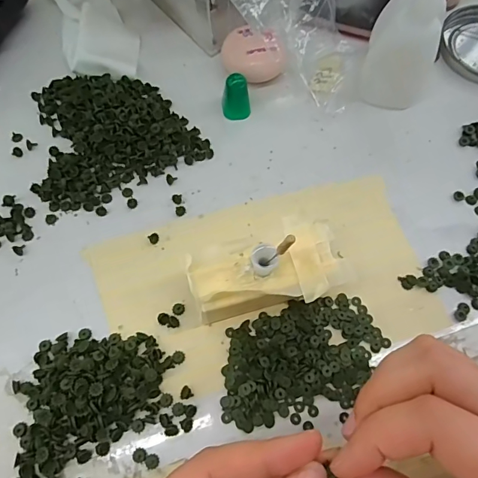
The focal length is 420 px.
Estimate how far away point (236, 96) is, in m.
0.29
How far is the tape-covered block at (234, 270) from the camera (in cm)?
24.0
